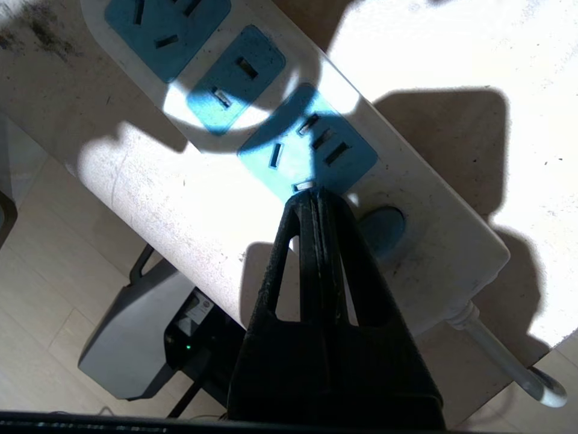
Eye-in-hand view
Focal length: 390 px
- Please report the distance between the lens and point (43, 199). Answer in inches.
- 38.2 inches
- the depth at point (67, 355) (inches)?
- 40.2 inches
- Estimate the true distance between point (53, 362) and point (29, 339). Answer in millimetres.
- 94 millimetres
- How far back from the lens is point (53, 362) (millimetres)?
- 1036 millimetres
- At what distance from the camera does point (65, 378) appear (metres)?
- 1.016 metres
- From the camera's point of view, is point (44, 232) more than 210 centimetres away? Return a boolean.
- False
